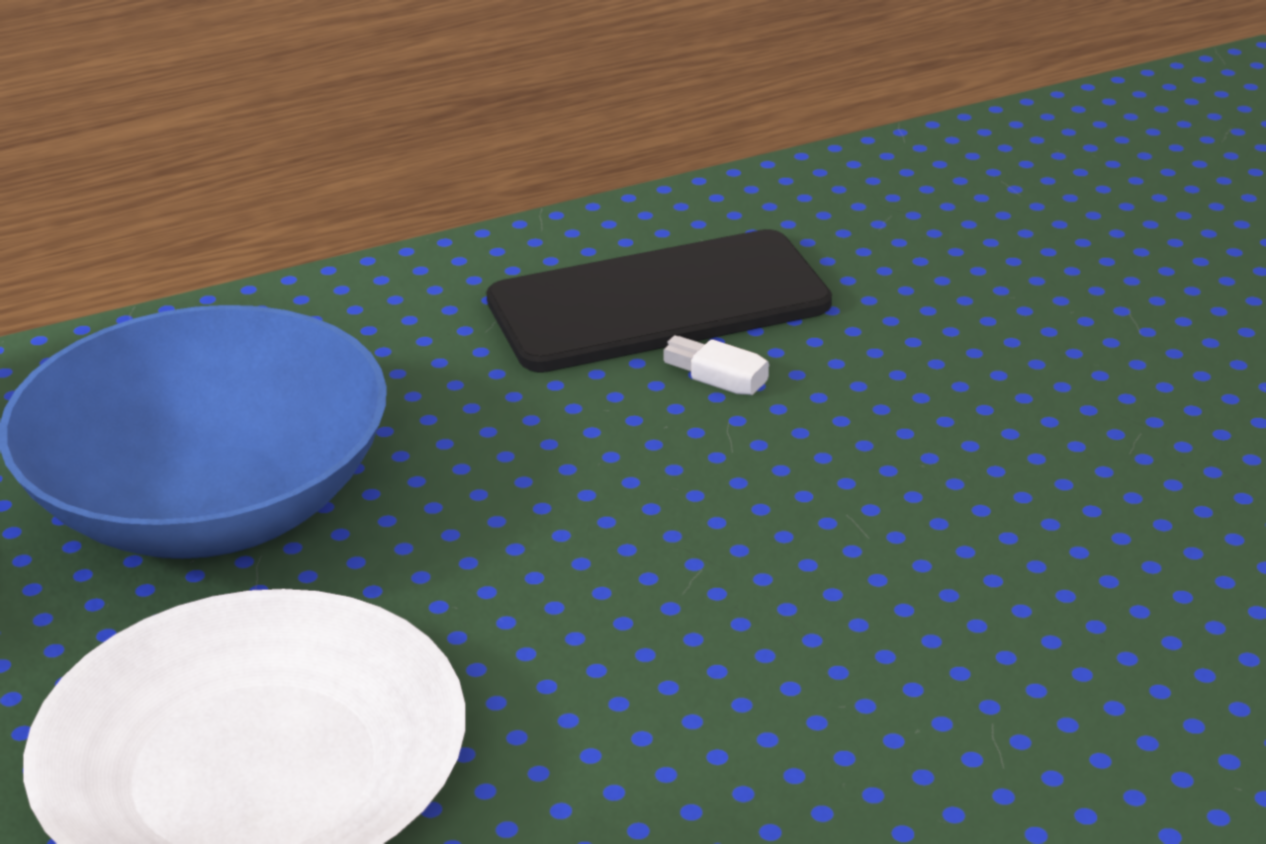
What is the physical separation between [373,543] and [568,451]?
0.092m

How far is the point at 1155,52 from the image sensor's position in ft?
8.712

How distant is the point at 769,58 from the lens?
8.732 feet

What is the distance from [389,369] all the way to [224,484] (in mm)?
102

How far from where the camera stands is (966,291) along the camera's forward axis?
93.1 centimetres

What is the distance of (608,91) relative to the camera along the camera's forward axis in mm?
2595

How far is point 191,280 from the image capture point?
224.5cm

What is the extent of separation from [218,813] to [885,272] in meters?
0.415

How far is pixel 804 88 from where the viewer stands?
259.1cm

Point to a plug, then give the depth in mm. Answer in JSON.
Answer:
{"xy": [719, 365], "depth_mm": 865}

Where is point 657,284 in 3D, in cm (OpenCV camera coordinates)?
(1.1, -6.1, 92.5)

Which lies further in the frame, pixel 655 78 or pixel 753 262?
pixel 655 78

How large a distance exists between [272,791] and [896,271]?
40.1 cm

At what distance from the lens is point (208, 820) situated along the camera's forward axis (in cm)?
67.0

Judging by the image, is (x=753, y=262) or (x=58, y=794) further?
(x=753, y=262)

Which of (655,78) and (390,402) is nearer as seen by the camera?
(390,402)

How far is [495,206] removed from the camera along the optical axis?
2365 millimetres

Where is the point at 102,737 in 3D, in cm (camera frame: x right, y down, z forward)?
(-17.5, 10.4, 69.3)

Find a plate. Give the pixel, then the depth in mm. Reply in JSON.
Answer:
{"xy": [247, 726], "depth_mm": 705}
